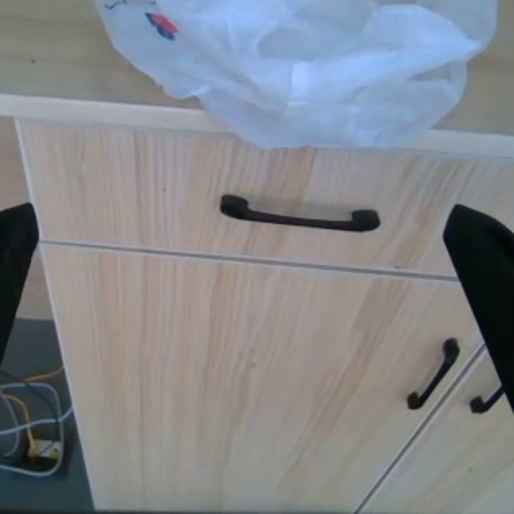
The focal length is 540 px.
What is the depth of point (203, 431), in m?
0.707
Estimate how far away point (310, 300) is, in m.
0.512
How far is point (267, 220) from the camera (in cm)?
42.3
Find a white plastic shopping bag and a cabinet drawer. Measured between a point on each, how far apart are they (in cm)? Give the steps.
White plastic shopping bag: at (316, 33), depth ~ 30.3 cm
Cabinet drawer: at (131, 185), depth ~ 42.8 cm
Gap in the image plane ~ 14.2 cm
Depth gap = 42.8 - 30.3 = 12.5 cm
Distance = sqrt(gap in the image plane**2 + depth gap**2) = sqrt(14.2**2 + 12.5**2) = 18.9 cm
